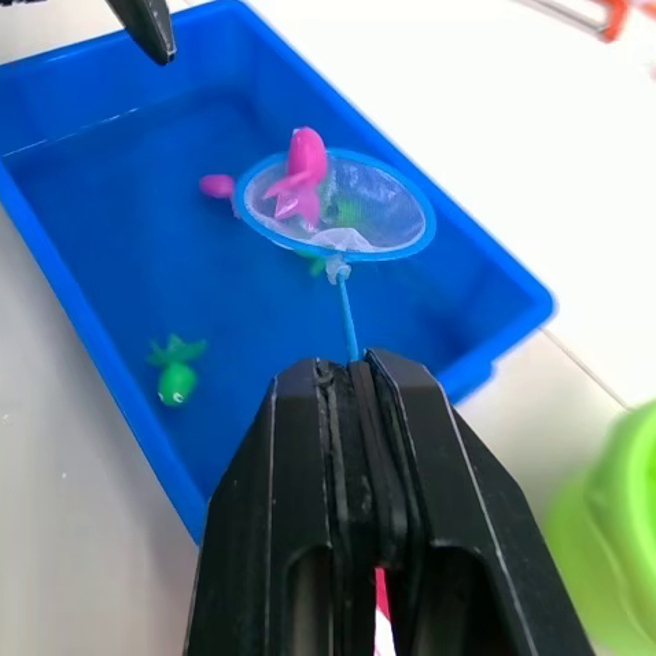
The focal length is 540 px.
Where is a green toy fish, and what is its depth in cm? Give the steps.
Pixel: (177, 380)
Endpoints: (163, 403), (180, 339)
Size in the image = sqrt((180 - 163)^2 + (403 - 339)^2) = 66 px
Physical size ≈ 3.2 cm
Distance from the camera = focal length * physical size / size in the image = 540 * 3.2 / 66 = 26.2 cm
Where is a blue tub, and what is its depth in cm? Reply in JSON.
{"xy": [92, 140], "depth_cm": 32.8}
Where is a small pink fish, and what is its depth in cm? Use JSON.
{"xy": [306, 162], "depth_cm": 23.1}
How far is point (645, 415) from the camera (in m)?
0.197
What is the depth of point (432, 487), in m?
0.059
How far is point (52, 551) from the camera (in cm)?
21.8
